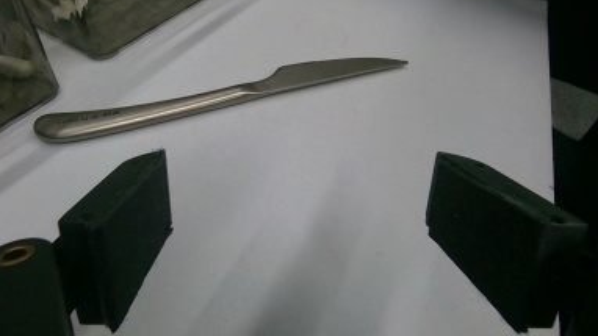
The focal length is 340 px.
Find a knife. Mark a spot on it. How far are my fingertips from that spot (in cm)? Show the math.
Where the fingertips would meet: pixel (300, 167), depth ≈ 11.2 cm
Knife: pixel (204, 102), depth ≈ 18.7 cm
Forward = object depth - fingertip depth = 18.7 - 11.2 = 7.5 cm
Right of the fingertips ≈ -4.6 cm
Down from the fingertips ≈ -3.2 cm
Total distance = √(forward² + right² + down²) = √(7.5² + (-4.6)² + (-3.2)²) = 9.4 cm
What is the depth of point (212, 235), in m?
0.144
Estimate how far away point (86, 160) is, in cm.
16.0
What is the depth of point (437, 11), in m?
0.304
